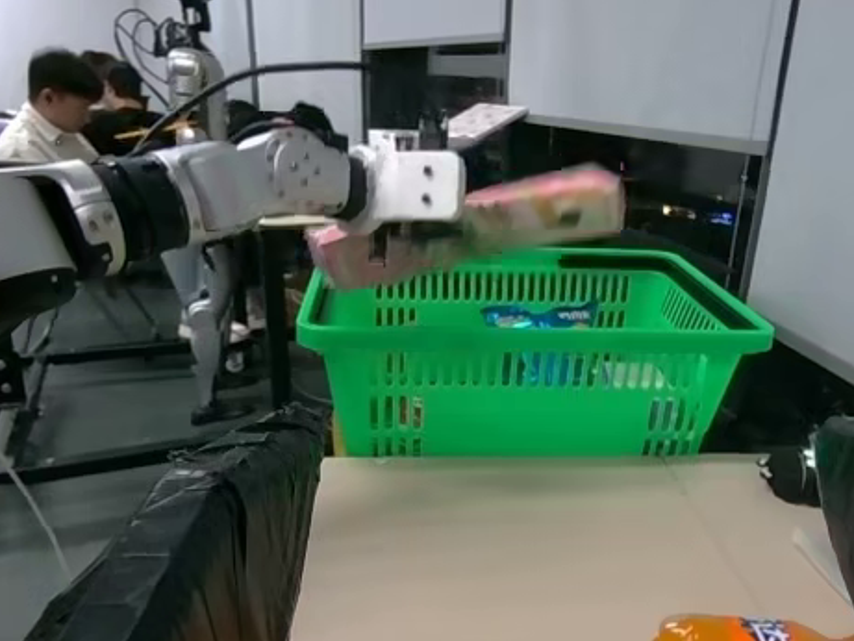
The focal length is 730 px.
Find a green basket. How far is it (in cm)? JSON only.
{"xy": [425, 378], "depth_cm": 61.6}
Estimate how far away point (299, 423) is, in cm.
9.8
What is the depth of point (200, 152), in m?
0.42
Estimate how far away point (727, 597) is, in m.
0.47
